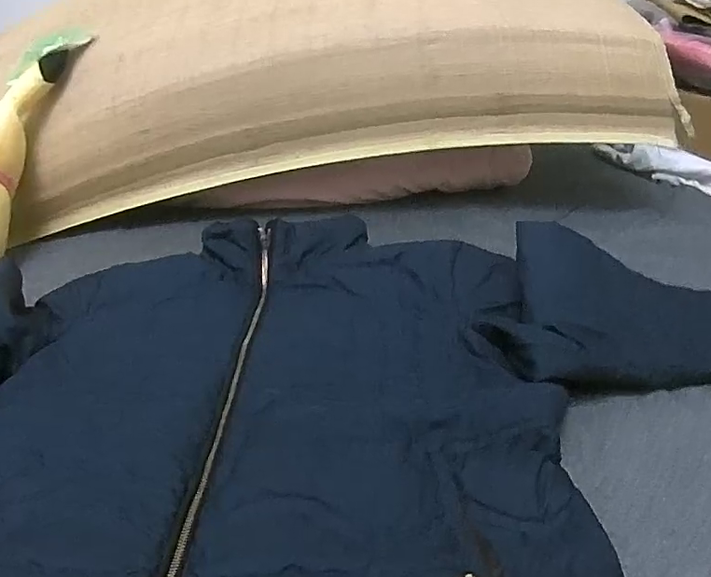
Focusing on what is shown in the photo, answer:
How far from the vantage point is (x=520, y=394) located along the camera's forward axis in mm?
359

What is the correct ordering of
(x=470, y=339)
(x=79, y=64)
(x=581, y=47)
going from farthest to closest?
1. (x=79, y=64)
2. (x=581, y=47)
3. (x=470, y=339)

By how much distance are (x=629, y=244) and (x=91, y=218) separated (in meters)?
0.758

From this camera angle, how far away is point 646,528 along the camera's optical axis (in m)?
0.282

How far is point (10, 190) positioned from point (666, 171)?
112.8 centimetres

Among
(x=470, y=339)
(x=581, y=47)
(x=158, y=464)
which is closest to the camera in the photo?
(x=158, y=464)

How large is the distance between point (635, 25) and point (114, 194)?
2.541ft

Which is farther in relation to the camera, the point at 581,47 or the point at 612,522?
the point at 581,47

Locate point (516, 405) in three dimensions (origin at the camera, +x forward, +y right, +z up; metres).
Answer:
(0.353, 0.103, -0.073)

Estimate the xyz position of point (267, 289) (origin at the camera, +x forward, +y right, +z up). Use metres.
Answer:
(0.523, -0.080, 0.001)

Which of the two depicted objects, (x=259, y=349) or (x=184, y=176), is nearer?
(x=259, y=349)

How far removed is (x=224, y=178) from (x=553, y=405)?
0.575 metres

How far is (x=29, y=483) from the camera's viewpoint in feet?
1.076

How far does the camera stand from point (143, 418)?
1.239 feet

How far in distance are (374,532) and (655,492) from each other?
181mm

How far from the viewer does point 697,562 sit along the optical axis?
253mm

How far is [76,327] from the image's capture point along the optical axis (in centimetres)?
49.7

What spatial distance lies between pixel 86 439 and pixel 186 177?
1.605ft

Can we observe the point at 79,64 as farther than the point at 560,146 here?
No

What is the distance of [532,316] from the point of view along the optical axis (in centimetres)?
40.4

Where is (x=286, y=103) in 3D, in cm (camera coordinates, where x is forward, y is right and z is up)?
(72.5, -8.9, 24.6)

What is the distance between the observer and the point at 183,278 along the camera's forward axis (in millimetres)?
553

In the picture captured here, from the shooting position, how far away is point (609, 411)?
0.380m
